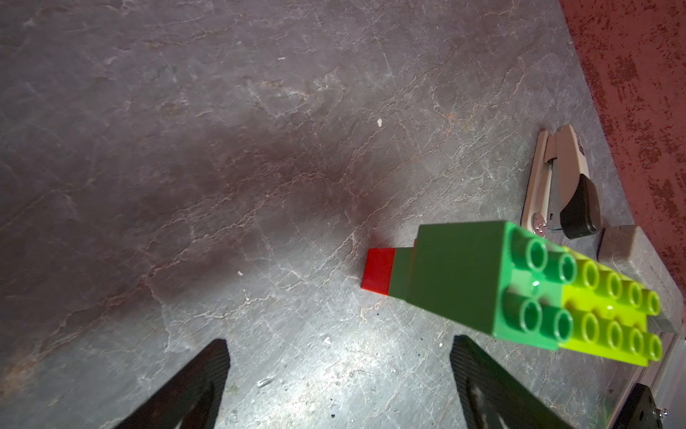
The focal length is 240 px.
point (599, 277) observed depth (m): 0.08
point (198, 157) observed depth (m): 0.16
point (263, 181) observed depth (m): 0.18
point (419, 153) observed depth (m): 0.24
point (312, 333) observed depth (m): 0.18
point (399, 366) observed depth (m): 0.20
